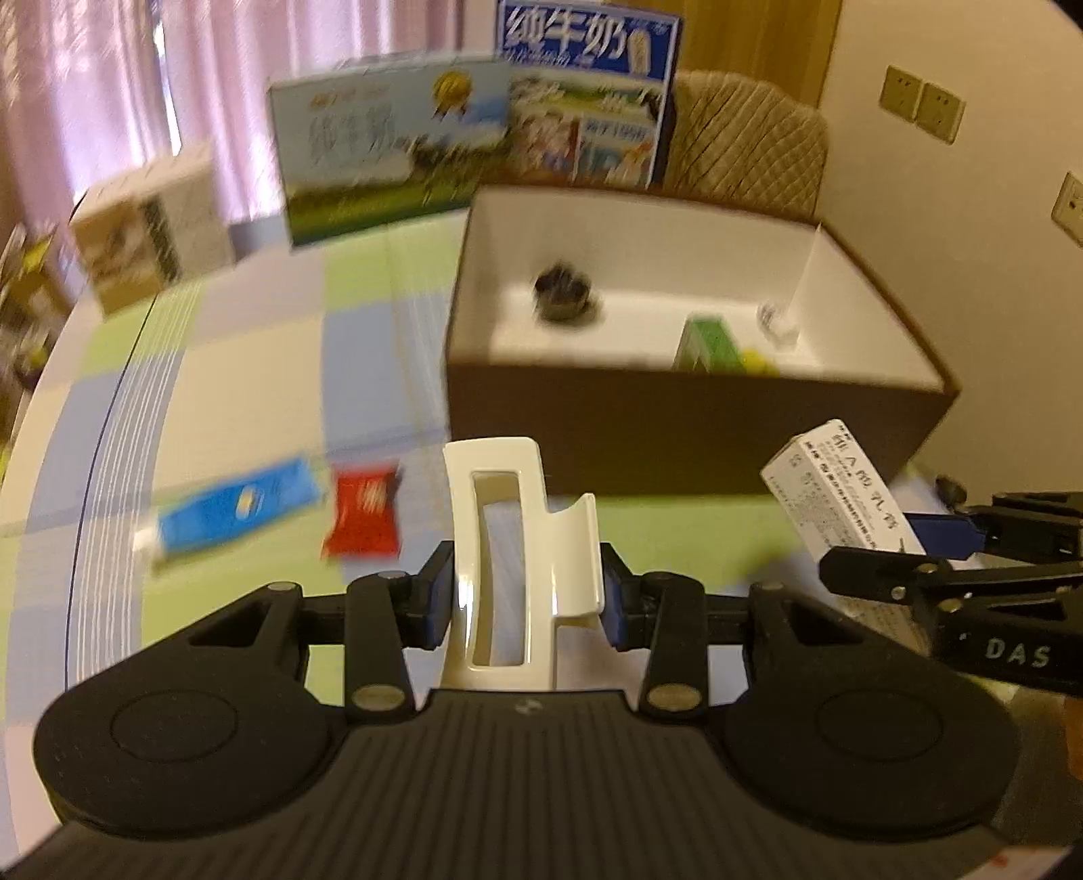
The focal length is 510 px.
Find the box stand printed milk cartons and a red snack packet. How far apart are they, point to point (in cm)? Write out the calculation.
Box stand printed milk cartons: at (393, 149), depth ≈ 48.7 cm
Red snack packet: at (363, 514), depth ≈ 28.9 cm
Gap in the image plane ≈ 36.8 cm
Depth gap = 48.7 - 28.9 = 19.8 cm
Straight-line distance = √(gap in the image plane² + depth gap²) = √(36.8² + 19.8²) = 41.8 cm
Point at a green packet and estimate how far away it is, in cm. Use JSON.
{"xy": [708, 342], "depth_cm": 35.4}
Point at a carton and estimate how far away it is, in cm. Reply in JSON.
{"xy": [847, 494], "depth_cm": 16.7}
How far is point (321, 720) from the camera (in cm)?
5.3
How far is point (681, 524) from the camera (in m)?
0.318
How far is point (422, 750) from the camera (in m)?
0.051
